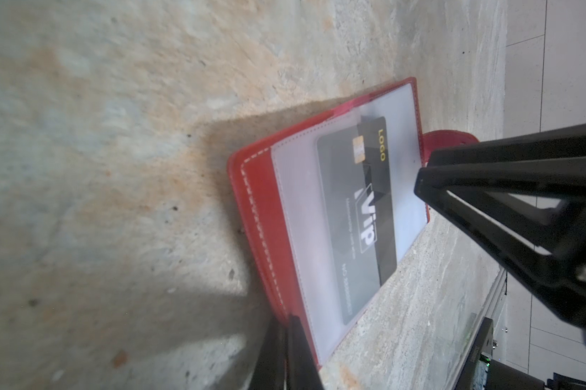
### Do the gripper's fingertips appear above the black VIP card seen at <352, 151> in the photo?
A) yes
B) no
B) no

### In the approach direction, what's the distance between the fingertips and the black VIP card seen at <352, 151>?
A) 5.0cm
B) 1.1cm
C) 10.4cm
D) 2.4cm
A) 5.0cm

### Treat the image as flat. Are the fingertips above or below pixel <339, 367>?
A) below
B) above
B) above

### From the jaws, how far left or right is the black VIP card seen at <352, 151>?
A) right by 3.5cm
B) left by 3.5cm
A) right by 3.5cm

